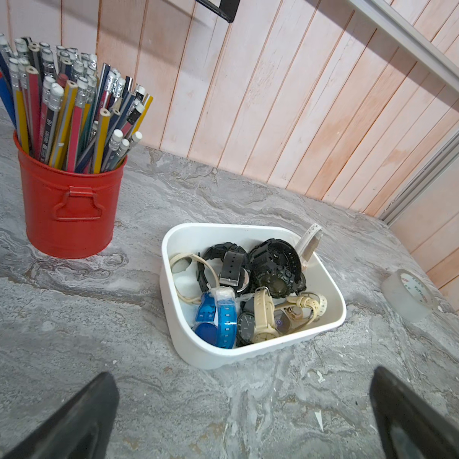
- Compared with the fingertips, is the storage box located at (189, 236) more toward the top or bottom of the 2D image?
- top
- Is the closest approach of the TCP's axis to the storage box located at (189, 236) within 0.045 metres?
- no
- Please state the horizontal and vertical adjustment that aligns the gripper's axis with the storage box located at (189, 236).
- left by 0.068 metres, down by 0.062 metres
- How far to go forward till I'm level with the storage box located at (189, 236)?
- around 0.229 metres
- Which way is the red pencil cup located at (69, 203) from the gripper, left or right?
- left
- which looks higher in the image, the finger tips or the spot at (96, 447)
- the finger tips
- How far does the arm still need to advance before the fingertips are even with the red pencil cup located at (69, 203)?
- around 0.172 metres
